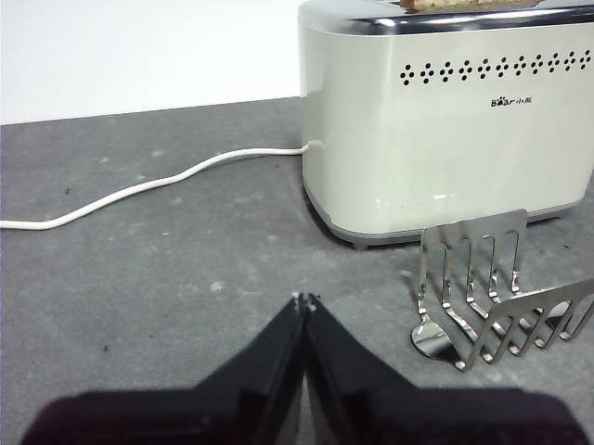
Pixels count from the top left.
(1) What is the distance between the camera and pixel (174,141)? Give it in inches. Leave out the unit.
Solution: 23.2
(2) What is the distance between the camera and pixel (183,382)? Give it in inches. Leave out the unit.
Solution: 10.1
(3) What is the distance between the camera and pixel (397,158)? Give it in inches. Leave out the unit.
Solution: 11.8
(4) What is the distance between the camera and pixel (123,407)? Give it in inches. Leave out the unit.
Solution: 2.1
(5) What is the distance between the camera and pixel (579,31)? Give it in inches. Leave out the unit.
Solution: 11.0
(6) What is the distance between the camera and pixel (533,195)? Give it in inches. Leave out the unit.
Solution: 13.8
